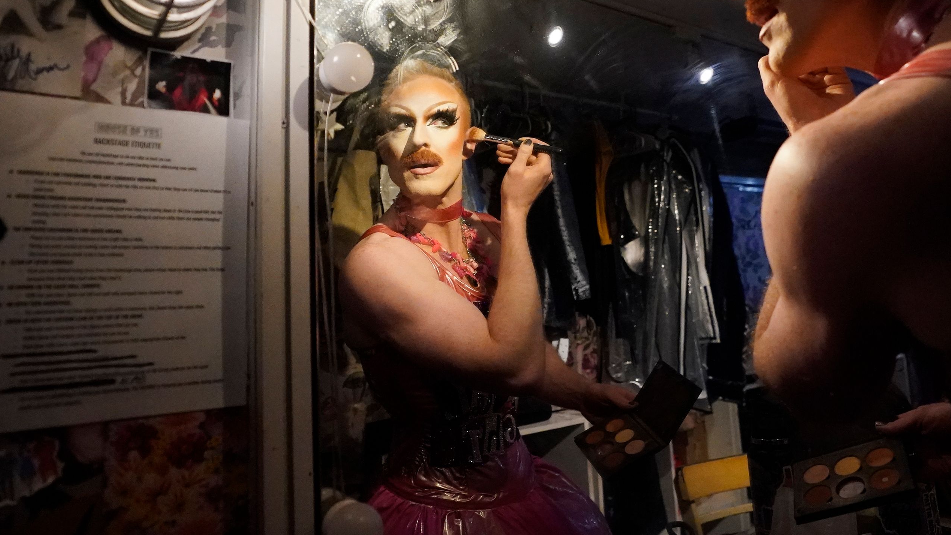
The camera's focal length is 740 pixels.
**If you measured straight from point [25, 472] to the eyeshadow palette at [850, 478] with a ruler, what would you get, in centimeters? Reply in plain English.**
Taking depth into account, point [25, 472] and the eyeshadow palette at [850, 478] are 81.1 cm apart.

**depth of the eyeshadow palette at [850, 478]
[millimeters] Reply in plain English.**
The distance from the camera to the eyeshadow palette at [850, 478] is 803 mm.

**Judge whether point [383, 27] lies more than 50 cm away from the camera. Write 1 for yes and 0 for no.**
1

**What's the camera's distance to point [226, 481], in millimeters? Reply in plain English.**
Measured from the camera, point [226, 481] is 738 mm away.

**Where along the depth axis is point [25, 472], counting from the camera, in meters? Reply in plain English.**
The estimated depth of point [25, 472] from the camera is 0.653 m.

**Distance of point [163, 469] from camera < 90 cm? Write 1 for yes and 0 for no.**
1

